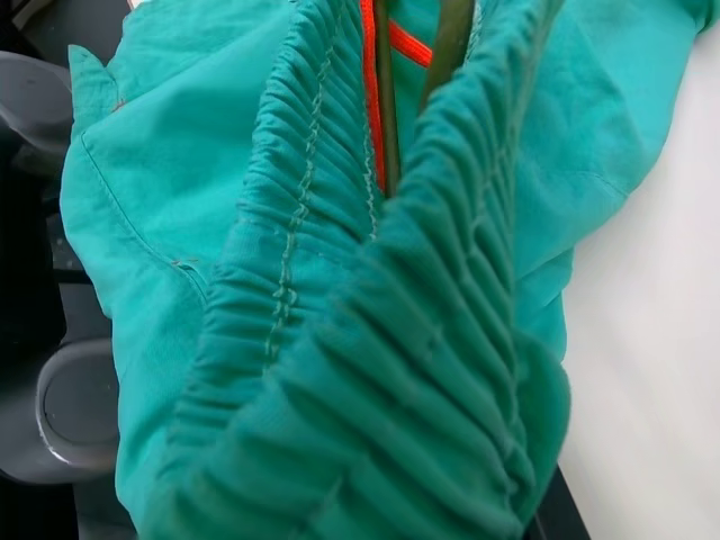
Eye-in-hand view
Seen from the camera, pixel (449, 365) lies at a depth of 7cm.
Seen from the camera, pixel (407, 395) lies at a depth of 7cm.
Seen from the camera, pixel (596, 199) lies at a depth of 12cm.
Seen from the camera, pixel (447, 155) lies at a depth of 7cm.
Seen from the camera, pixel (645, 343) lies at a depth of 17cm.
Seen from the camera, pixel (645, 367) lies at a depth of 16cm.
